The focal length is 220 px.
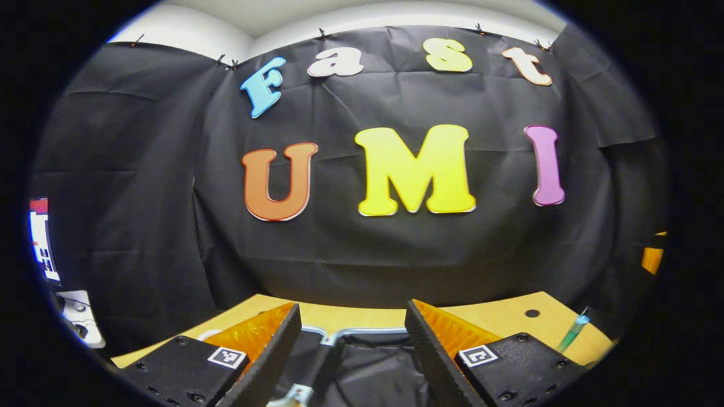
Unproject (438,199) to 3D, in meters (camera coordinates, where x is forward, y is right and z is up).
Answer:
(0.561, 0.210, 0.014)

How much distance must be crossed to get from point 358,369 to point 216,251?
723 mm

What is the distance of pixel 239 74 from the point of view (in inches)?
30.39

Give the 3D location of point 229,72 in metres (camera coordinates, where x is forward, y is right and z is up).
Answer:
(0.776, -0.713, 0.826)

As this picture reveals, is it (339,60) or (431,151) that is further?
(339,60)

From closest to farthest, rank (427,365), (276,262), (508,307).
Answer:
(427,365) → (508,307) → (276,262)

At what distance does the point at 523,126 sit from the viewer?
1.669 ft

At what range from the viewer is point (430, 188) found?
1.864 feet

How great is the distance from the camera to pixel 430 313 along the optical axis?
117 mm

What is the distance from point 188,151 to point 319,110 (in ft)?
1.937

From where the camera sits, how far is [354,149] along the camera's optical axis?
0.629 m

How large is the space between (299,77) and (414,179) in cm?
65.8

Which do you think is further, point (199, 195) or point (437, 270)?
point (199, 195)

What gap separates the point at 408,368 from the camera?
11.24 inches

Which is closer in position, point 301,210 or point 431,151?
point 431,151

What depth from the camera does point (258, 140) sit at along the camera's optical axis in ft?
2.372

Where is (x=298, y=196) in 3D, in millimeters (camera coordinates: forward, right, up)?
(661, -203, 25)

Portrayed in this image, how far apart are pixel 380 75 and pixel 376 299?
2.781 ft

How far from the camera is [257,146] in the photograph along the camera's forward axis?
2.370 ft

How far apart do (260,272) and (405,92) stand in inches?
34.57

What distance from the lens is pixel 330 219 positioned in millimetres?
631

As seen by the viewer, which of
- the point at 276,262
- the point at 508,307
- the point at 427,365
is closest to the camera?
the point at 427,365

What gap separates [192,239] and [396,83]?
100.2 cm
